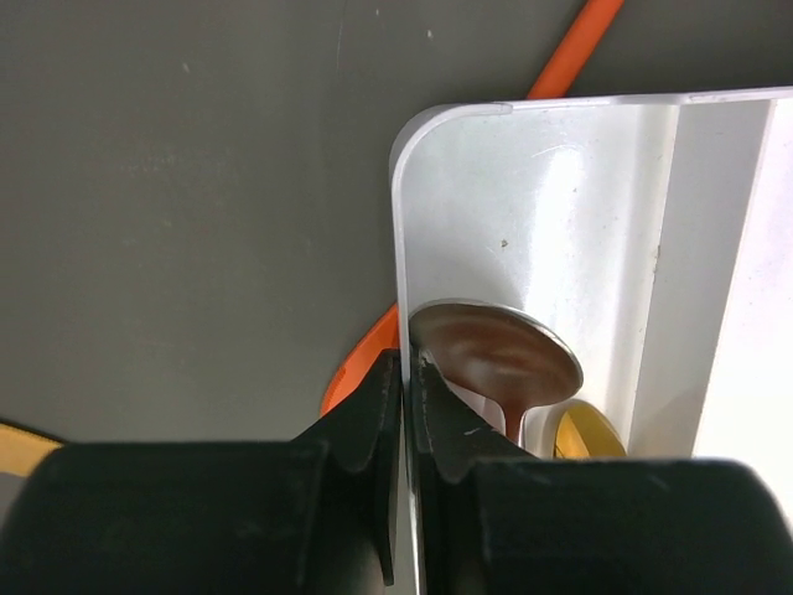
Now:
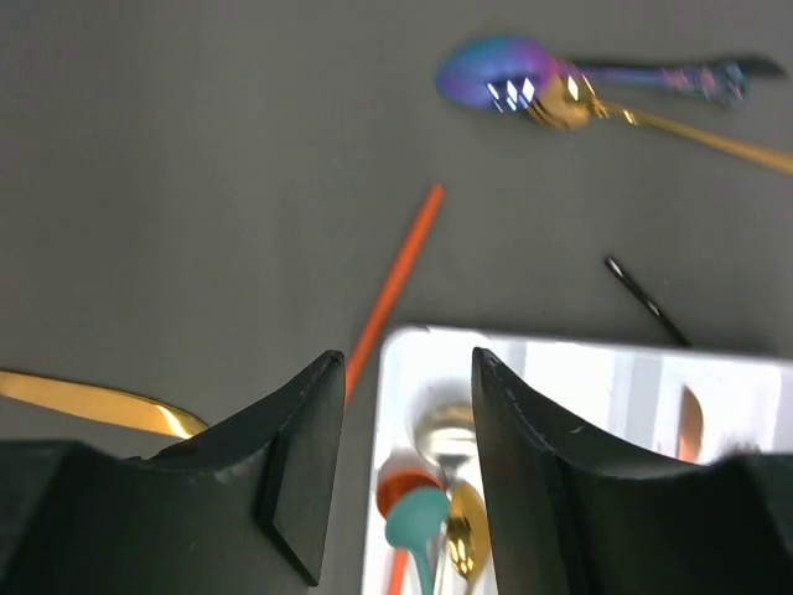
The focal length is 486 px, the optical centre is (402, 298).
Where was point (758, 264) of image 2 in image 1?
out of view
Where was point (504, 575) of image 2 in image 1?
on the gripper
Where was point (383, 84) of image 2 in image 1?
out of view
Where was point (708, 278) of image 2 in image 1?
out of view
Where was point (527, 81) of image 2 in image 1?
out of view
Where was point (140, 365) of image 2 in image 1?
[14, 375]
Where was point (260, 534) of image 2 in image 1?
on the gripper
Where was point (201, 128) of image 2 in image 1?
out of view
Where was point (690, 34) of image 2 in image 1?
out of view
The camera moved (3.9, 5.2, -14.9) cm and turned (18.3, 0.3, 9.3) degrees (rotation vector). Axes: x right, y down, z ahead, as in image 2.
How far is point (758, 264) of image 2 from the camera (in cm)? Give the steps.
In image 1: out of view, so can't triangulate
Estimated depth ~ 31.5 cm
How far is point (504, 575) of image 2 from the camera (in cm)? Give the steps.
In image 1: it moves with the camera, so can't triangulate
Estimated depth ~ 9.8 cm
